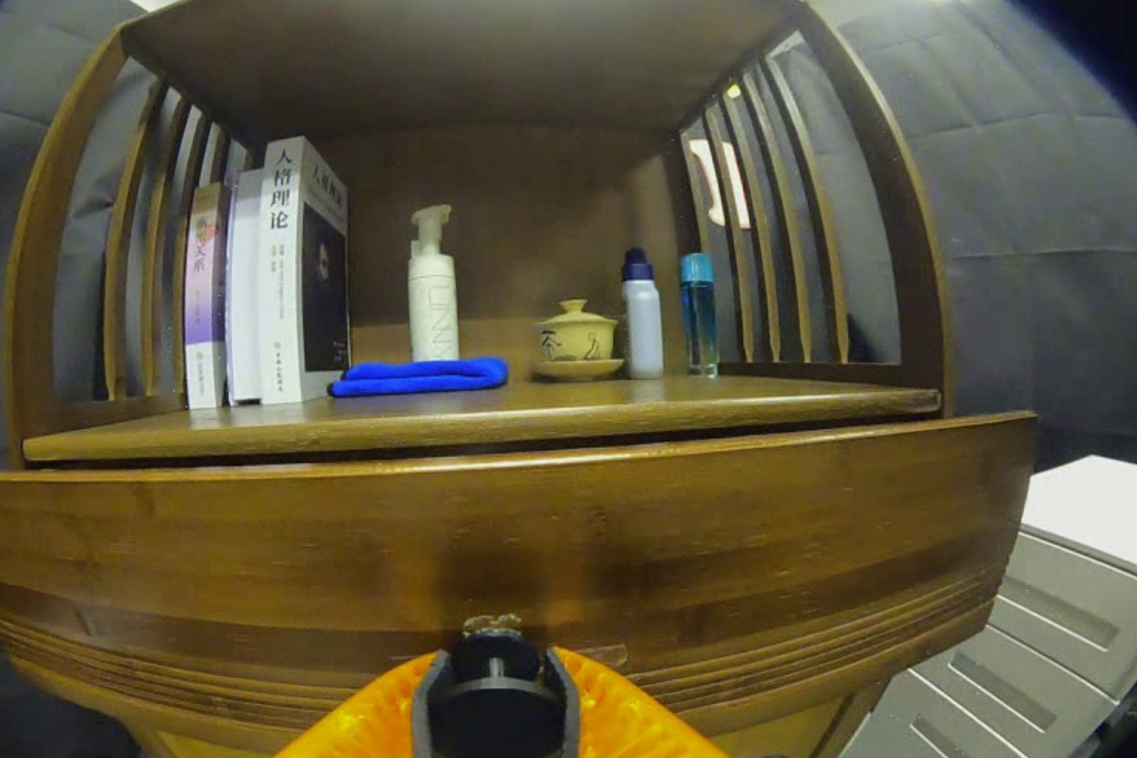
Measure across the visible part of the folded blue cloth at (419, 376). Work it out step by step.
Physical size ≈ 14.4 cm
Opposite edges: (333, 382), (509, 371)
Size in pixels = √((509 - 333)² + (382 - 371)²) = 176 px
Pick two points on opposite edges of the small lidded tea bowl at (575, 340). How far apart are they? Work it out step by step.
Physical size ≈ 6.8 cm
Opposite edges: (538, 340), (614, 340)
Size in pixels = 614 - 538 = 76 px
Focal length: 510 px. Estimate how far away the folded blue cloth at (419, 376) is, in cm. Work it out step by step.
Depth = focal length × physical size / size in pixels = 510 × 14.4 / 176 = 41.7 cm
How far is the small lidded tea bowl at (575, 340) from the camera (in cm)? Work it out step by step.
Depth = focal length × physical size / size in pixels = 510 × 6.8 / 76 = 45.6 cm
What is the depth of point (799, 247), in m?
0.327
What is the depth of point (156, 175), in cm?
29.6
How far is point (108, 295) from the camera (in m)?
0.274
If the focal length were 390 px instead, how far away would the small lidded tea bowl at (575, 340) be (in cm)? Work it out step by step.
Depth = focal length × physical size / size in pixels = 390 × 6.8 / 76 = 34.9 cm
